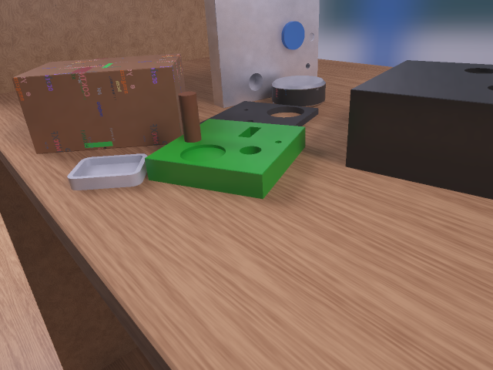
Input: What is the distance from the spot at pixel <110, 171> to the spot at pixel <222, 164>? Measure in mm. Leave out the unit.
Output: 131
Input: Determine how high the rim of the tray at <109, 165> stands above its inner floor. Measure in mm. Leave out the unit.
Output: 8
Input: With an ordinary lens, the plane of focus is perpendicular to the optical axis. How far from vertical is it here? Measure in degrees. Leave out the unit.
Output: 27
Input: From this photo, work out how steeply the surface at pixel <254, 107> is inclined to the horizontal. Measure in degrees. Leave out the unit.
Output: 0
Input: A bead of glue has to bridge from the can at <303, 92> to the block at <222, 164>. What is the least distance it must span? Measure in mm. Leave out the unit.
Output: 142
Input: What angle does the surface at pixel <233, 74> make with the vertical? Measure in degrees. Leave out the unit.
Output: 0
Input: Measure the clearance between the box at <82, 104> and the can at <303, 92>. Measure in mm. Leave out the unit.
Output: 137
